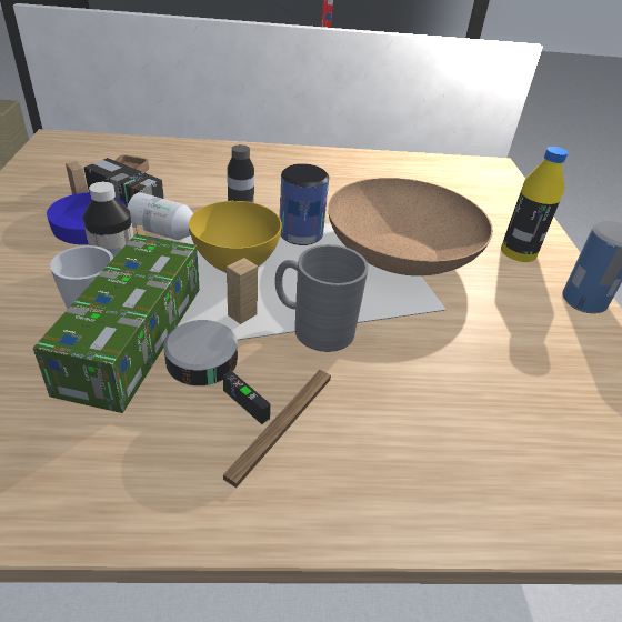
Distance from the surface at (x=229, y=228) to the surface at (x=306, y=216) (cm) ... 12
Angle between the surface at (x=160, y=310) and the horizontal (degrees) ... 90
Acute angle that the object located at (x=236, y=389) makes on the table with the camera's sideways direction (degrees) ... 44
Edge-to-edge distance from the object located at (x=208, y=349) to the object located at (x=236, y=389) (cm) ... 1
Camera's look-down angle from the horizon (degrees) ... 39
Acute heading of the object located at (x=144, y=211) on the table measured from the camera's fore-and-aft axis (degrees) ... 72
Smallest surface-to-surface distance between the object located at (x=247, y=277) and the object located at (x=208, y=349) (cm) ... 4
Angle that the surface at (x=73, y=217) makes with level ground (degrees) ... 0
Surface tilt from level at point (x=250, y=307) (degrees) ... 90
